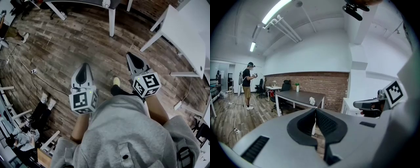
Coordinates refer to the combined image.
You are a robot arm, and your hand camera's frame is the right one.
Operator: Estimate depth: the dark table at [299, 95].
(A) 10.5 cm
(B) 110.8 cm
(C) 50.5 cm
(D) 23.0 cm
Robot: (B) 110.8 cm
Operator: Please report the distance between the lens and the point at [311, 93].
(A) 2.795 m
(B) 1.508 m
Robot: (B) 1.508 m
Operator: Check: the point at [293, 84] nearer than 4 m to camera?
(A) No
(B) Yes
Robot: (B) Yes
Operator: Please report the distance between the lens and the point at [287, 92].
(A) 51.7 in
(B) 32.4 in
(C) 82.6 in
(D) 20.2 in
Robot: (A) 51.7 in
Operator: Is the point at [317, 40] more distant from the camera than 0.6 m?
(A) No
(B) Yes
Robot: (B) Yes
